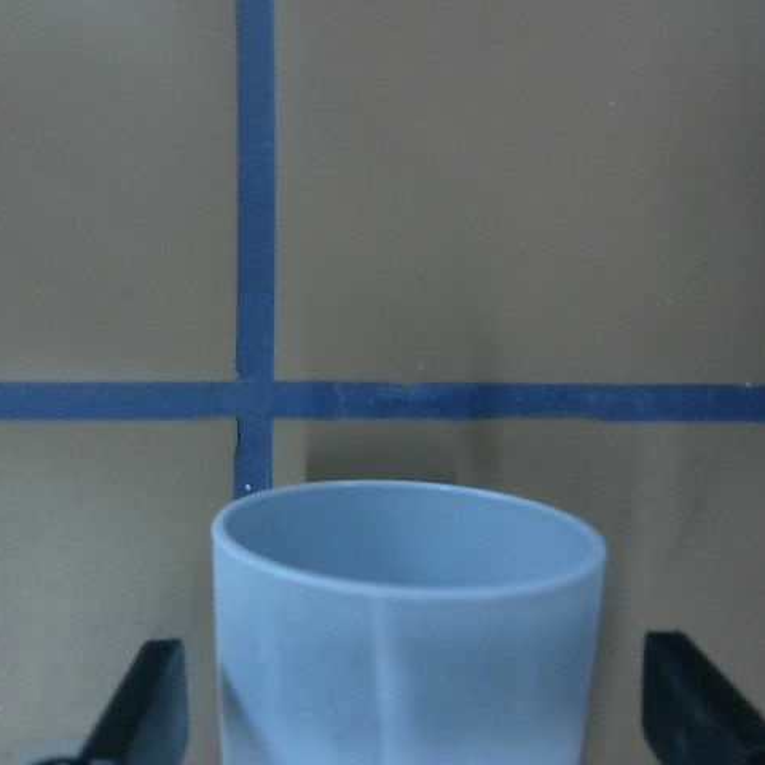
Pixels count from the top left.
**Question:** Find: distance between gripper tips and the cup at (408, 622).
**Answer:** 45 millimeters from the fingertips.

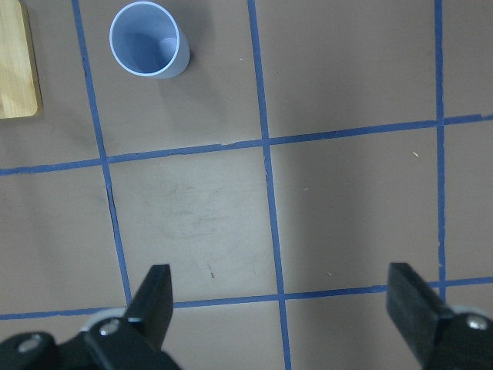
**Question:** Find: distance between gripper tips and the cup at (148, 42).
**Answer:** 410 millimeters from the fingertips.

